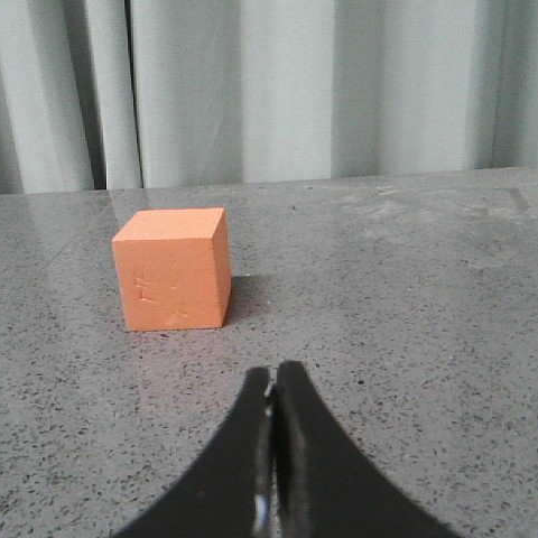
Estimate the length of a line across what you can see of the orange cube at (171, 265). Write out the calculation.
Actual span ≈ 8.0 cm
Edge pixels: (170, 209), (174, 329)
Span in the image = √((174 - 170)² + (329 - 209)²) = 120 px
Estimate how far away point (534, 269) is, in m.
0.398
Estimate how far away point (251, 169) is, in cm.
67.0
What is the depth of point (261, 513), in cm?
6.6
